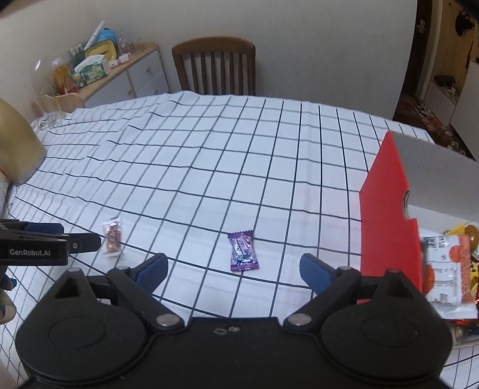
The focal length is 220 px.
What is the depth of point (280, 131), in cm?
36.3
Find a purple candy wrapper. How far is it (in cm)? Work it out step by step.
Location: (243, 251)
Edge pixels: (231, 253), (254, 249)
Size in pixels = √((254 − 231)² + (253 − 249)²) = 23 px
True size ≈ 2.5 cm
Depth = focal length × true size / size in pixels = 220 × 2.5 / 23 = 23.9 cm
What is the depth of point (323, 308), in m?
0.06
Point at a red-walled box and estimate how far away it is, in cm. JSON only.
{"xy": [386, 215], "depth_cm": 17.4}
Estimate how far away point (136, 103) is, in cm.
49.1
